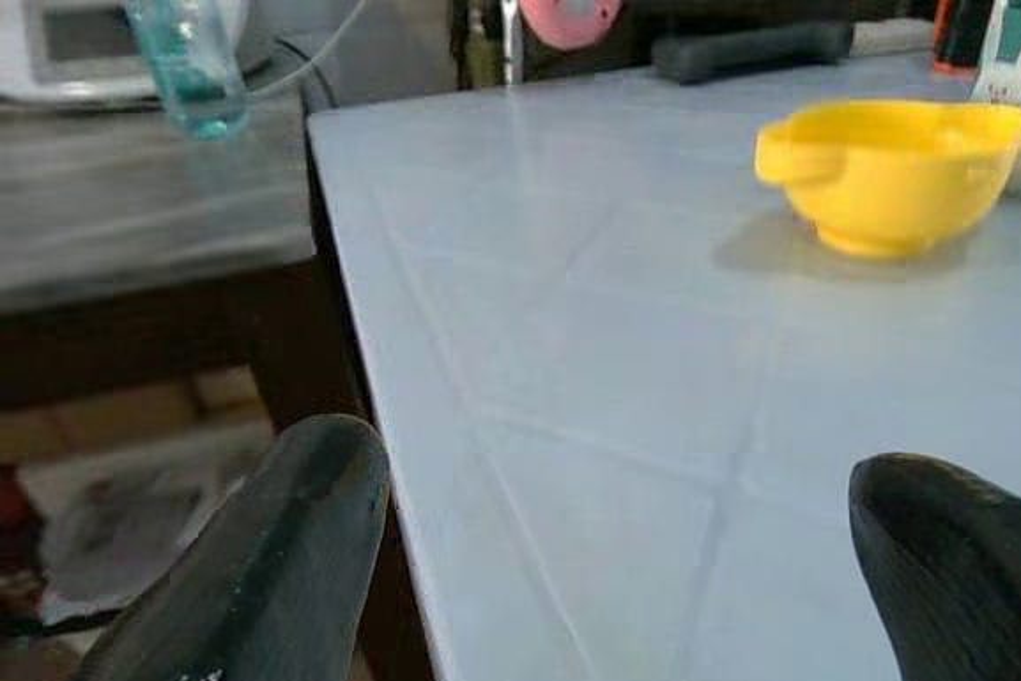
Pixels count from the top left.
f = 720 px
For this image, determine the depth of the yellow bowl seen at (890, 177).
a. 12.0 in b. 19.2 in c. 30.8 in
a.
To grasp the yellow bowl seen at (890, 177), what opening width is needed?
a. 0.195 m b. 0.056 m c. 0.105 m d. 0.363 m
c.
